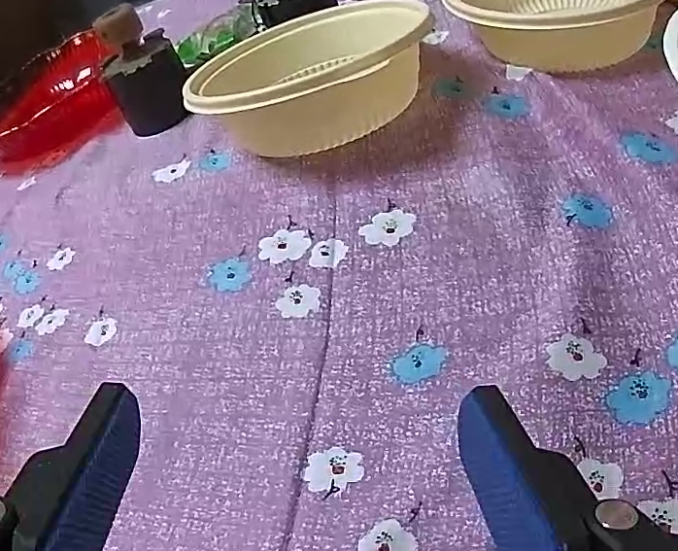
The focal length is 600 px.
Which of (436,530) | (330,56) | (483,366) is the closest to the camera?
(436,530)

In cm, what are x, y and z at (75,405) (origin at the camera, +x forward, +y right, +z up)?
(25.1, -12.0, -6.1)

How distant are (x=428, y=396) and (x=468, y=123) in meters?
0.151

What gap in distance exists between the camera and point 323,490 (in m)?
0.192

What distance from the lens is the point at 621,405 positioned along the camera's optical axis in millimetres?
176

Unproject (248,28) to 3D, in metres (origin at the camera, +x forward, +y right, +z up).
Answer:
(0.435, -0.069, 0.192)

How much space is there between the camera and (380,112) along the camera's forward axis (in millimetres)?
290

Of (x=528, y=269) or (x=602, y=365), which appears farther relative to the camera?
(x=528, y=269)

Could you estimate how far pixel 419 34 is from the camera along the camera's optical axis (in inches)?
10.69

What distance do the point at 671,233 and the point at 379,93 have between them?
151 mm

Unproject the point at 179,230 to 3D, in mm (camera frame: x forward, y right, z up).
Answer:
(317, -87, 24)

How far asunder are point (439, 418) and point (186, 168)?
9.14 inches

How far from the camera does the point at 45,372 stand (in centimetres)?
27.2

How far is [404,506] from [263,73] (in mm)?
286

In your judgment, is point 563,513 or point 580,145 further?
point 580,145

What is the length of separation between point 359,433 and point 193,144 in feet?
0.815

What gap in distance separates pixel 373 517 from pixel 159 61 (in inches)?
13.37

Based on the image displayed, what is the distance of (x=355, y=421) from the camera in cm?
20.7

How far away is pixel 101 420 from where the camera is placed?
0.101 meters

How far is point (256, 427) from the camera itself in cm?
21.7

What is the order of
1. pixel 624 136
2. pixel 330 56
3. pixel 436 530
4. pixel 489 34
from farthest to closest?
pixel 330 56
pixel 489 34
pixel 624 136
pixel 436 530

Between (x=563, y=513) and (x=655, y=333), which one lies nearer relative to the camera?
(x=563, y=513)

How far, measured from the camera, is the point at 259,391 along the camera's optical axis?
229 mm
